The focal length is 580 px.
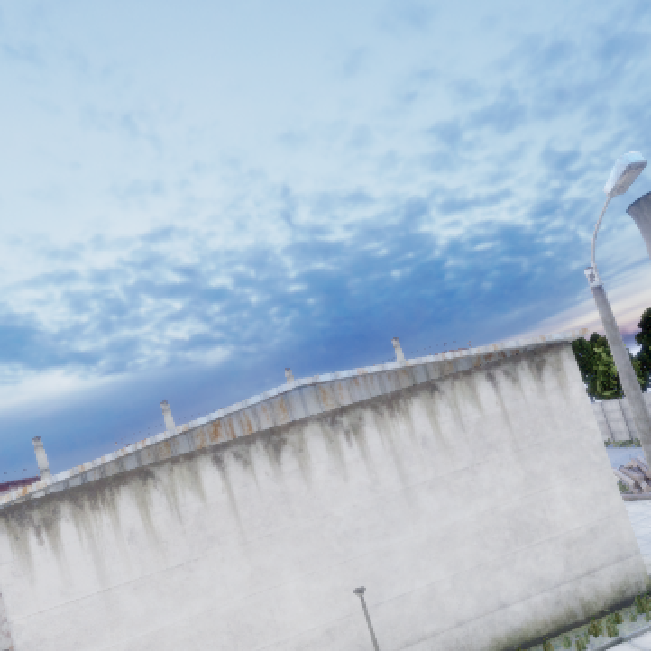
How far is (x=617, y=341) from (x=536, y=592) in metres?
8.32

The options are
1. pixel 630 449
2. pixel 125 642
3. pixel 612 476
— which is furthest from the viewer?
pixel 630 449

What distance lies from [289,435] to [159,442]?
3287 millimetres

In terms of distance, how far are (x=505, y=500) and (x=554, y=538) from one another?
1.82m

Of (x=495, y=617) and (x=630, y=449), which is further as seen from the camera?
(x=630, y=449)

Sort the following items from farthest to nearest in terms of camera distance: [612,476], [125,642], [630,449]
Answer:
[630,449], [612,476], [125,642]

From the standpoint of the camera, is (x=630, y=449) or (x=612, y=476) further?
(x=630, y=449)

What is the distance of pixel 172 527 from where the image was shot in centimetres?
1536

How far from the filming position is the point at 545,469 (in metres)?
15.9

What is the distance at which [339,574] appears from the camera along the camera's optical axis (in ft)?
49.7

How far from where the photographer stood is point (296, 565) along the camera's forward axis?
1519 cm

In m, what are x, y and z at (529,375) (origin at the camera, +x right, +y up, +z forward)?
(6.13, -1.59, 16.51)

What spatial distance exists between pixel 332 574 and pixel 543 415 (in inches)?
297

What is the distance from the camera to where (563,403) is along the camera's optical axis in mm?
16356

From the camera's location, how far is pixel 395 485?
1570 cm

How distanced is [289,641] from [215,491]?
14.3 ft

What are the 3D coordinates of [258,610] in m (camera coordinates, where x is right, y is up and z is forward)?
(-1.69, -7.51, 14.93)

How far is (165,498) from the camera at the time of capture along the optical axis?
15.5m

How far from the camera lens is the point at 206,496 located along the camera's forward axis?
51.0 feet

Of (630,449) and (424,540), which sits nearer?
(424,540)

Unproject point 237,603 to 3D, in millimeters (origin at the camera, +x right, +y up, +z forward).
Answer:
(-2234, -7295, 14959)

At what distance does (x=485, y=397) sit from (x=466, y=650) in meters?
7.01

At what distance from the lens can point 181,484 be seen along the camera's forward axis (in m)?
15.6
